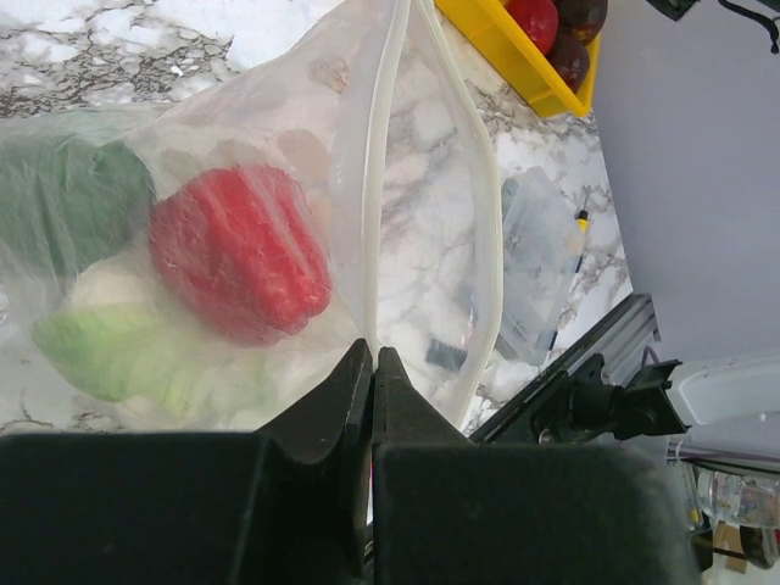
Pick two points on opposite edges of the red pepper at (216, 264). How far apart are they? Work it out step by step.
Real size ≈ 7.5 cm
Edge pixels: (164, 283), (312, 230)
Size in pixels = √((312 − 164)² + (283 − 230)²) = 157 px
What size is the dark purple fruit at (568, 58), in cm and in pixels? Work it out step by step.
Real size ≈ 5.6 cm
Edge pixels: (554, 44), (585, 75)
Size in pixels = √((585 − 554)² + (75 − 44)²) = 44 px
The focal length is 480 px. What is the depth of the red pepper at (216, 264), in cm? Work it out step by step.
Distance from the camera = focal length × real size / size in pixels = 480 × 7.5 / 157 = 22.9 cm
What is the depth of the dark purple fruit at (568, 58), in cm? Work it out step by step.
Distance from the camera = focal length × real size / size in pixels = 480 × 5.6 / 44 = 61.1 cm
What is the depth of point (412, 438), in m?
0.078
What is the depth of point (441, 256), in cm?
50.8
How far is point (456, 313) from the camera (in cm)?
51.8
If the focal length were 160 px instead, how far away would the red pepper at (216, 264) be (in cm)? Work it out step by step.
Distance from the camera = focal length × real size / size in pixels = 160 × 7.5 / 157 = 7.6 cm
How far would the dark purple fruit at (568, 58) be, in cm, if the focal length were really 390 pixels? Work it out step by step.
Distance from the camera = focal length × real size / size in pixels = 390 × 5.6 / 44 = 49.6 cm
